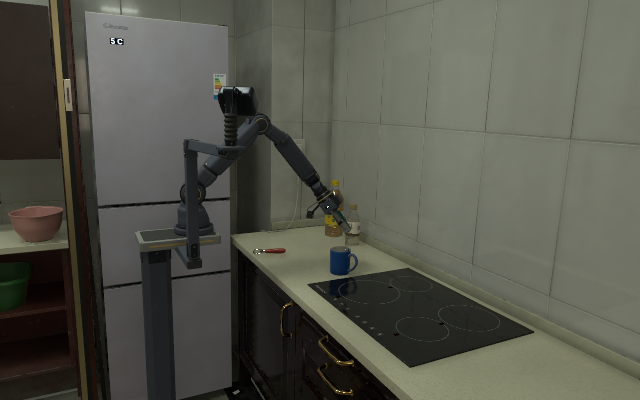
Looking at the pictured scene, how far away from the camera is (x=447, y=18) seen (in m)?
1.64

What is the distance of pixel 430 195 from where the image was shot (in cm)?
177.7

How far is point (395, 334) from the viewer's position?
1301 millimetres

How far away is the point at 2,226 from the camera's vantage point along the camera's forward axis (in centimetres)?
230.6

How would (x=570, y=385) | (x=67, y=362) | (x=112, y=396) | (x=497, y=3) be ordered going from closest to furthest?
(x=570, y=385) < (x=497, y=3) < (x=112, y=396) < (x=67, y=362)

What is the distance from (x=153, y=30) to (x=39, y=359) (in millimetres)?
1685

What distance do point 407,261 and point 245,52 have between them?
4.822 ft

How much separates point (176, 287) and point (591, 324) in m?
1.63

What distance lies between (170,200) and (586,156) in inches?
61.95

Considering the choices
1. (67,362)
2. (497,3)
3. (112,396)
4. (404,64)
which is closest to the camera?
(497,3)

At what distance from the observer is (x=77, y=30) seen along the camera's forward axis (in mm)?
2335

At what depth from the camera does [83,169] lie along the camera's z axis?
246.5 cm

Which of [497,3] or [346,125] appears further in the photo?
[346,125]

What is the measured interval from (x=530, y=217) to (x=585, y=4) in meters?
0.59

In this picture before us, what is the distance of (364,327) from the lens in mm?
1338

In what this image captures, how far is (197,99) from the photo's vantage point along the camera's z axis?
198.9 cm

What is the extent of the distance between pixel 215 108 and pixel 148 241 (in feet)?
2.53

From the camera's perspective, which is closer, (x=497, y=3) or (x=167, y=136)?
(x=497, y=3)

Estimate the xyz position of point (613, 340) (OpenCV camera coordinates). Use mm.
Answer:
(749, 359, 1184)

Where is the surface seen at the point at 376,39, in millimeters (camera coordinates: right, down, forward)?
(247, -702, 2028)

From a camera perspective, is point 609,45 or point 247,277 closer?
point 609,45

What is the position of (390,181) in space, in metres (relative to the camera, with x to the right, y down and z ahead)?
(0.304, -0.080, 2.003)

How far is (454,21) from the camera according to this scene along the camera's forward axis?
160.7 centimetres
